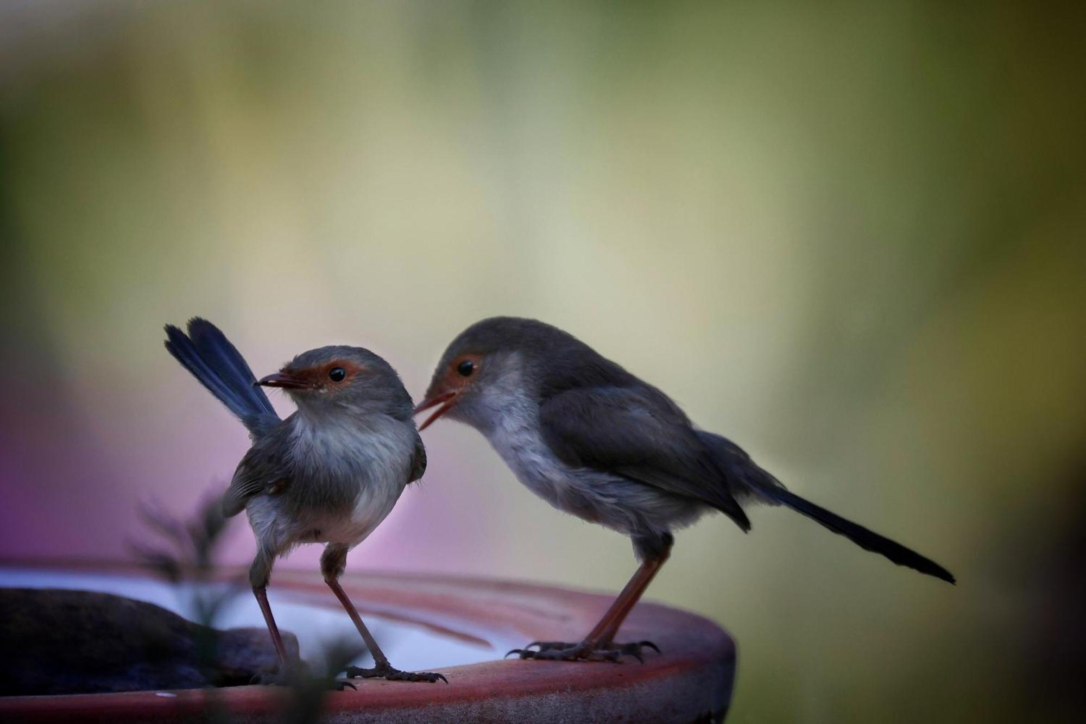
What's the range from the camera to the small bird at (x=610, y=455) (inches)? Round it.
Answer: 14 in.
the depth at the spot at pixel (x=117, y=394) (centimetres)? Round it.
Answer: 45 cm.
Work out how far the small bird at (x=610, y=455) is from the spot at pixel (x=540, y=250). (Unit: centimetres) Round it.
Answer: 12 cm.
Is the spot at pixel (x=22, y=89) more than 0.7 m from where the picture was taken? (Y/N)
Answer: N.
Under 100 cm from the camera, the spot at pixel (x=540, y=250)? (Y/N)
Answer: Y.
